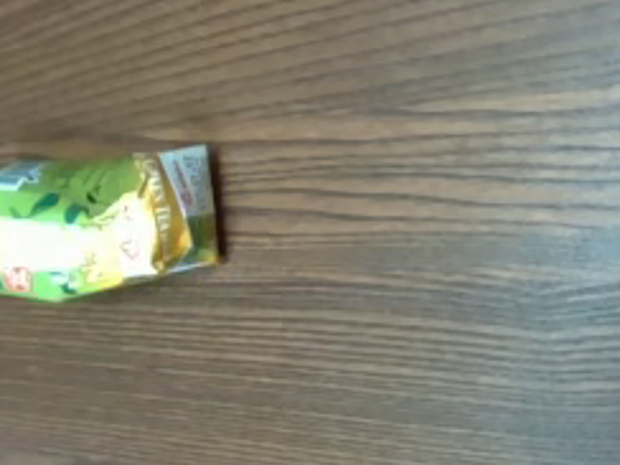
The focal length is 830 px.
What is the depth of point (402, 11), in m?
0.342
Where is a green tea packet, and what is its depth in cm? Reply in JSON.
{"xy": [72, 227], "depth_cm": 35.7}
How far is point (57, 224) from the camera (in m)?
0.360
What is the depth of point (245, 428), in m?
0.379
